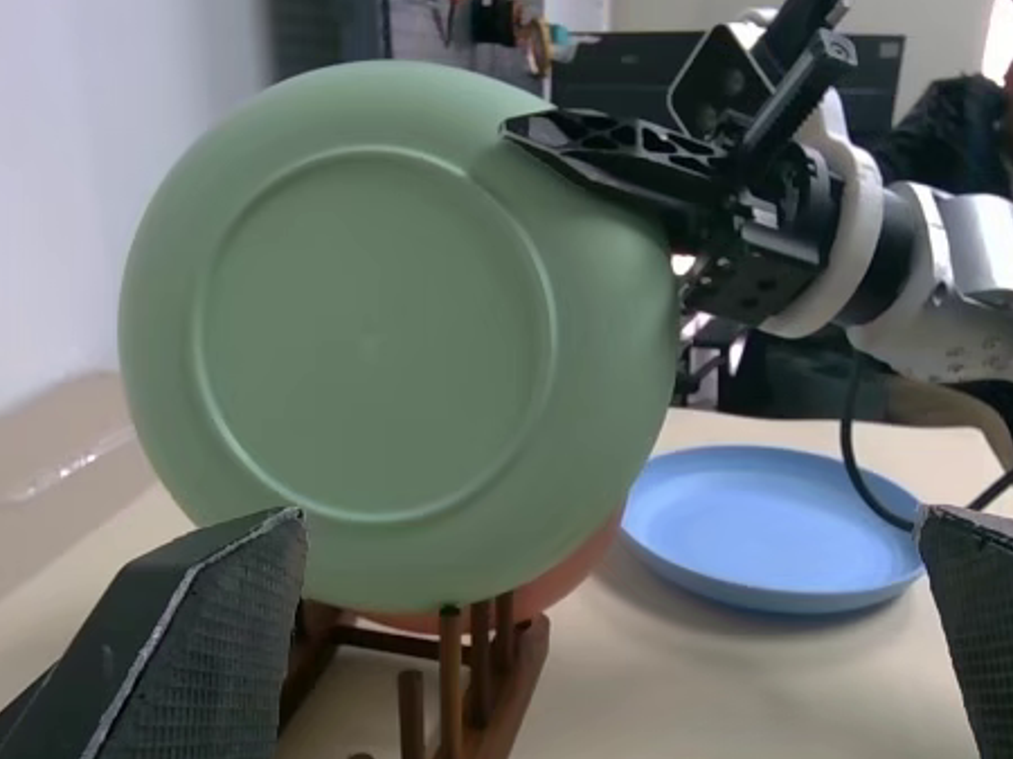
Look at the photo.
I need the width of the green plate near [392, 332]. Round it. Tell me briefly.
Answer:
It's about 16 centimetres across.
Which is at less depth: the blue plate near [752, 528] or the green plate near [392, 332]? Tell me briefly.
Answer:
The nearer one is the green plate.
Estimate, in the real 3D scene, the distance from the blue plate near [752, 528] to the green plate near [392, 332]. Round it. Tell me briefly.
Answer:
It's about 35 centimetres.
